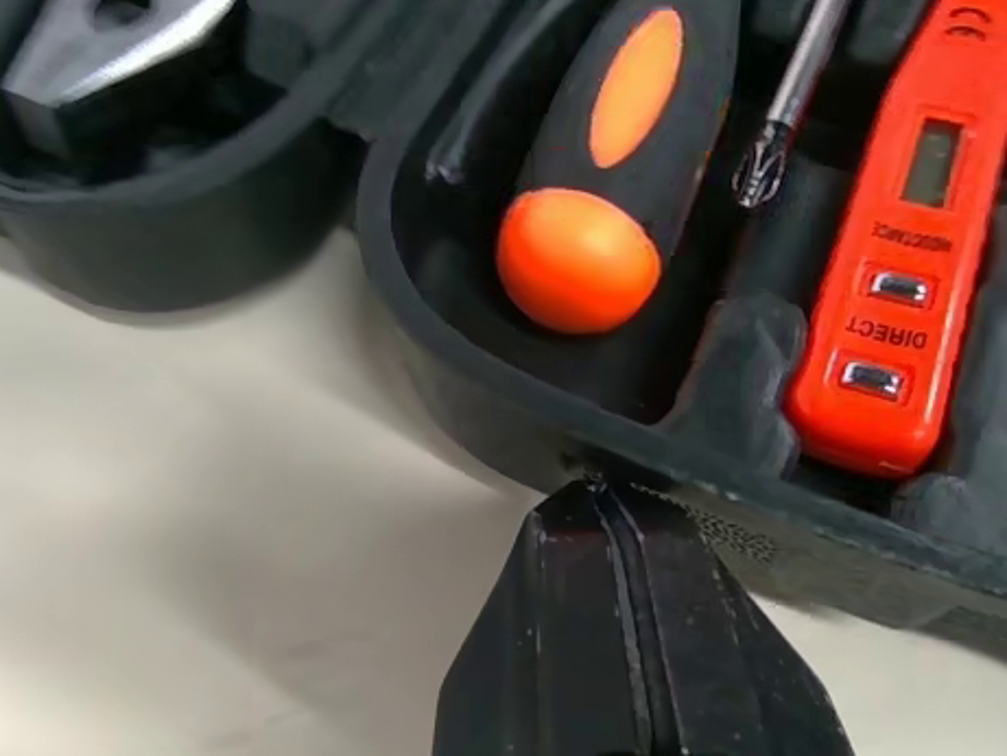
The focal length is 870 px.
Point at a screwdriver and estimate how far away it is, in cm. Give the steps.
Location: (621, 154)
Endpoints: (557, 95), (709, 154)
Apparent span = √((709 - 557)² + (154 - 95)²) = 163 px
Real span ≈ 2.2 cm
Distance = focal length · real span / apparent span = 870 · 2.2 / 163 = 11.7 cm
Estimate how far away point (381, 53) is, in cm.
11.5
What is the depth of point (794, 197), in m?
0.117
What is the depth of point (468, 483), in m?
0.114
